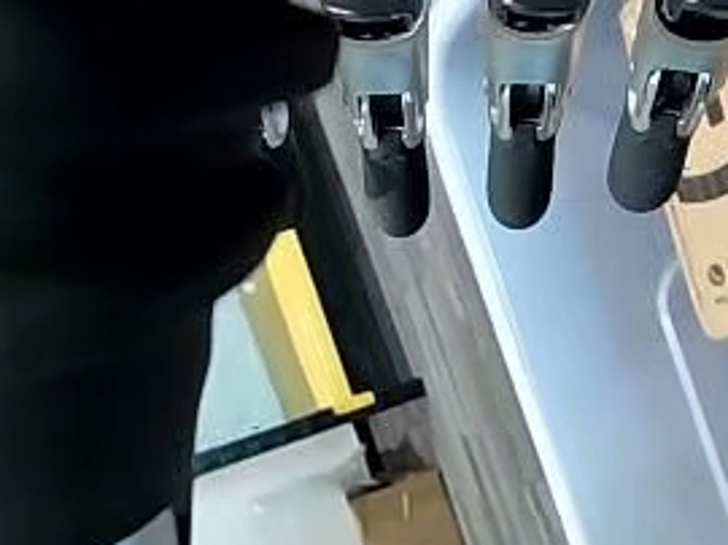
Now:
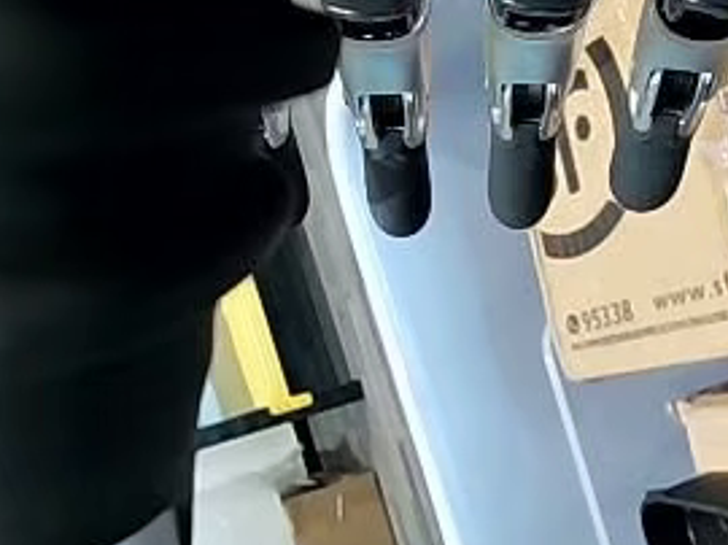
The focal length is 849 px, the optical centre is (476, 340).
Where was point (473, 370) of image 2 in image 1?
[593, 331]
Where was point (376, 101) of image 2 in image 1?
on the gripper
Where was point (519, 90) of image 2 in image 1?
on the gripper
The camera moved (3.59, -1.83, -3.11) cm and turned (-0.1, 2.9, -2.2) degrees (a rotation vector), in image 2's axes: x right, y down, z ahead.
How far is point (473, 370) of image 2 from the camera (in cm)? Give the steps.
Match in image 1: (593, 331)
Lens distortion: small
Without the rotation = (593, 331) rotated by (0.1, -2.9, 2.2) degrees = (550, 333)
Parallax in x = 550 - 473 = 77 px
Pixels from centre = 550 - 476 = 74 px
Depth = (focal length · move right - pixels from centre · move ahead) / parallax = (849 · 3.59 - 74 · (-3.11)) / 77 = (3047.91 - (-230.14)) / 77 = 3278.05 / 77 = 42.6 cm
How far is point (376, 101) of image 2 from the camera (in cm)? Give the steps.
Match in image 1: it moves with the camera, so can't triangulate
Depth by eye ≈ 15.2 cm
